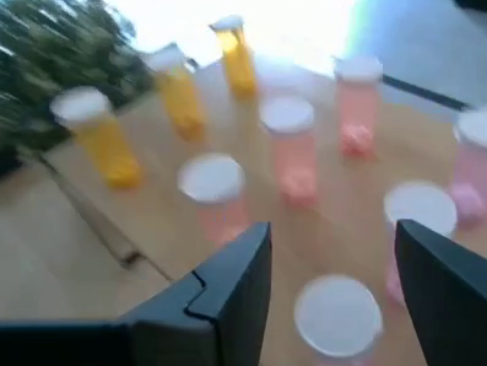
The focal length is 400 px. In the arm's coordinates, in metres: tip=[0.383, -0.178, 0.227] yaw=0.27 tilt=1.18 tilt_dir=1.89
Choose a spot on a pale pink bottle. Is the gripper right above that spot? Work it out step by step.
Pale pink bottle: at (287, 112)
Spot straight below the gripper: (345, 290)
Error right in the image ≈ -0.022 m
Error up in the image ≈ 0.098 m
Image right, in the arm's axes = (cos(yaw), sin(yaw)) = (cos(0.27), sin(0.27)) = (0.964, 0.267)
Image up, in the arm's axes = (-sin(yaw), cos(yaw)) = (-0.267, 0.964)
Move = error right × image right + error up × image up = -0.022 × (0.964, 0.267) + 0.098 × (-0.267, 0.964) = (-0.047, 0.089) m
Goal = tip + move = (0.383, -0.178) + (-0.047, 0.089) = (0.336, -0.089) m
Length of the move = √((-0.047)² + 0.089²) = 0.101 m
Lined up (within 0.02 m)? 0.101 ≥ 0.02, so no
